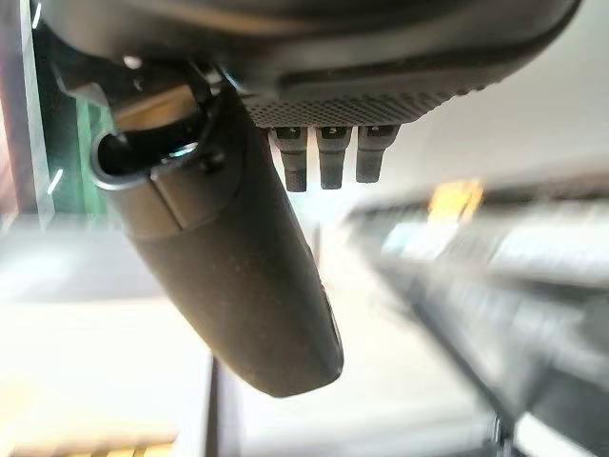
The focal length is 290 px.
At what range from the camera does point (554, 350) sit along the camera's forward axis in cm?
27.1

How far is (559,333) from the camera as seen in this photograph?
25.8 cm

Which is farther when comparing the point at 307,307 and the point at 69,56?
the point at 307,307

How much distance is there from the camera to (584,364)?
0.25 metres

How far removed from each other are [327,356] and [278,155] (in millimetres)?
93

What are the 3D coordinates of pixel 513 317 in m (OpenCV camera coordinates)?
(0.216, 0.080, 0.300)

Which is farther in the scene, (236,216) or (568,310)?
(568,310)

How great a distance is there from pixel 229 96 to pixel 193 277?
0.129 ft

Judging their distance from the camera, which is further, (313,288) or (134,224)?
(313,288)

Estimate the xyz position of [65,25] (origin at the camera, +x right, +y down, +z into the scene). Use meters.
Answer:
(-0.036, -0.032, 0.043)

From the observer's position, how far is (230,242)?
0.204 ft

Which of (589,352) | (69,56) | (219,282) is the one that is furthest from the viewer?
(589,352)

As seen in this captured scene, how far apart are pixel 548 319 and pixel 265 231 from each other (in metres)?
0.31

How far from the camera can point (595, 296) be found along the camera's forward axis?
22.0 cm

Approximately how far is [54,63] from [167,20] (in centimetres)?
2.3

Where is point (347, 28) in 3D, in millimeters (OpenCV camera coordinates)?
(7, -33, 46)

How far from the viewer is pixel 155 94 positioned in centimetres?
5.0

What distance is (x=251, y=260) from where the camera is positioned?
6.7cm

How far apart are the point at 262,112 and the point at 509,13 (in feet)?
0.18

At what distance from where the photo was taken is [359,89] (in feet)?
0.20

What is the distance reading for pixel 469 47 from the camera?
0.05 meters

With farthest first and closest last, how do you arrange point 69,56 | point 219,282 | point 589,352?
1. point 589,352
2. point 219,282
3. point 69,56

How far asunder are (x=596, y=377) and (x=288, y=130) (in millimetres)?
325
